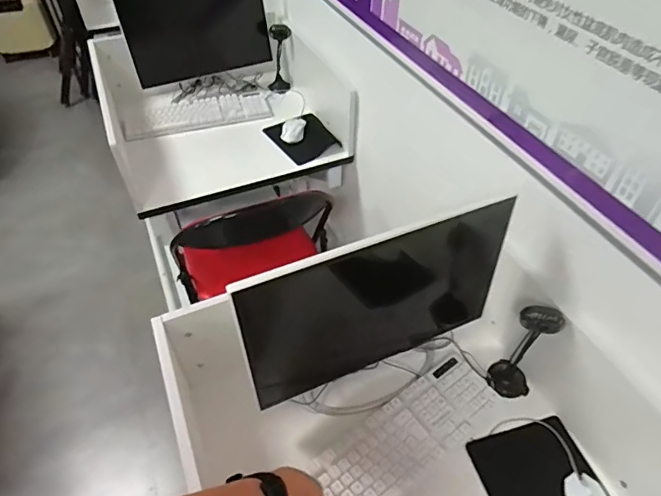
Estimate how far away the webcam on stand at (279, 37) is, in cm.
138.1
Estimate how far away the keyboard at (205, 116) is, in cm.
134.1
